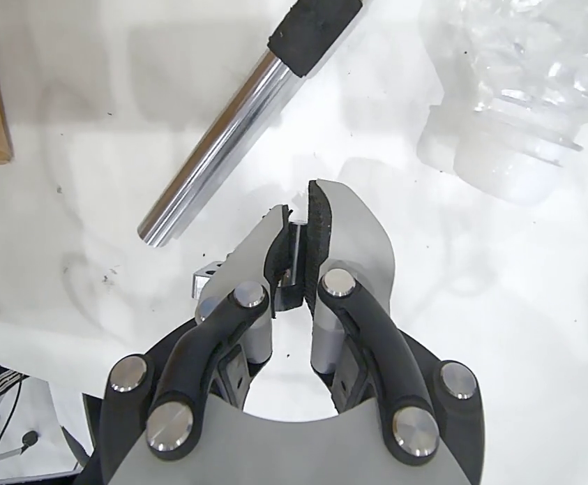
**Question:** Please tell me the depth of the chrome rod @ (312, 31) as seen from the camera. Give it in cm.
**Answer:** 10.6

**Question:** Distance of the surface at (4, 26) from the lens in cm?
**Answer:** 15.1

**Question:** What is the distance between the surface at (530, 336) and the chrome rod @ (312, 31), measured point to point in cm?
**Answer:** 16.2

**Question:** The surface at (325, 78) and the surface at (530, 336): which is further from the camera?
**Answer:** surface at (530, 336)

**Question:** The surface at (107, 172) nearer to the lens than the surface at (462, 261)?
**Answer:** No

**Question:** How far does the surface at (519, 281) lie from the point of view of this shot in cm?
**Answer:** 14.2

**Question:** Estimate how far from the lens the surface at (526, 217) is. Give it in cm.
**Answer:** 13.0

